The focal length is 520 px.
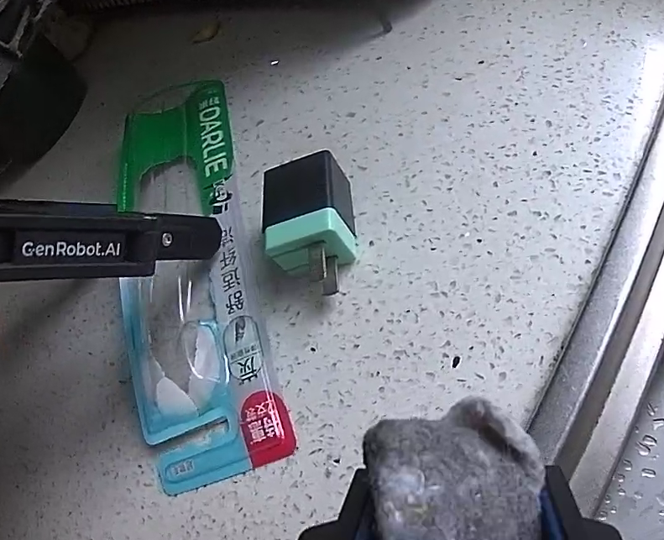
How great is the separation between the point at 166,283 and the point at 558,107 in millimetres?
204

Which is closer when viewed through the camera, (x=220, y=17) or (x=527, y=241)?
(x=527, y=241)

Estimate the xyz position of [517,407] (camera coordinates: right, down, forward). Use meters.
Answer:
(0.063, 0.047, 0.162)

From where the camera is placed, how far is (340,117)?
0.825 feet

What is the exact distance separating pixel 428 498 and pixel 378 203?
14.8 centimetres

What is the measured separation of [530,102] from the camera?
216mm

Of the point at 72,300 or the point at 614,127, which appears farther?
the point at 72,300

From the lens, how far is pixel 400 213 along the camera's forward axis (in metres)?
0.213

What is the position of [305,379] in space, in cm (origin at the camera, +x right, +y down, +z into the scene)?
(-1.1, 4.2, 19.7)

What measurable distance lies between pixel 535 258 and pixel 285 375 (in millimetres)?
108

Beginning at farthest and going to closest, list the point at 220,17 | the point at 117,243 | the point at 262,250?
the point at 220,17, the point at 262,250, the point at 117,243

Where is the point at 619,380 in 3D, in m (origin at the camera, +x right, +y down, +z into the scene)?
(0.099, 0.037, 0.153)

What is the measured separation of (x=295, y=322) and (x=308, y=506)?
74 mm

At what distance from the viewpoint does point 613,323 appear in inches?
6.18

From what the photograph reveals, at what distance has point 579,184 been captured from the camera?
18.9 centimetres

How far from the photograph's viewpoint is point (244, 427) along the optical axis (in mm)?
198

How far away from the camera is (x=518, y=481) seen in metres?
0.091

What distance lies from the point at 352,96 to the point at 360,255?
9.6 cm

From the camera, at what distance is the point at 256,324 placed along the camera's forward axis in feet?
0.708

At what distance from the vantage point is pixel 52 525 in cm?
22.2

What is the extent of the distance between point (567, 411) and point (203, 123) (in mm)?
244

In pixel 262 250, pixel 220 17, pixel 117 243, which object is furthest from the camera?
pixel 220 17

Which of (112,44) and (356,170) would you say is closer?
(356,170)
